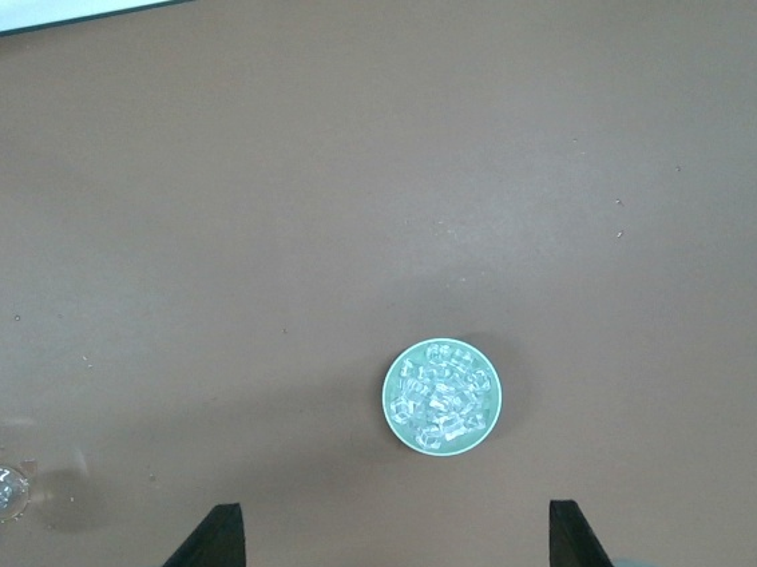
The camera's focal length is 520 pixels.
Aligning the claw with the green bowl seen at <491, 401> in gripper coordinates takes 83 mm to the right and 78 mm down.
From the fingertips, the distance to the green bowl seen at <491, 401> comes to 431 mm.
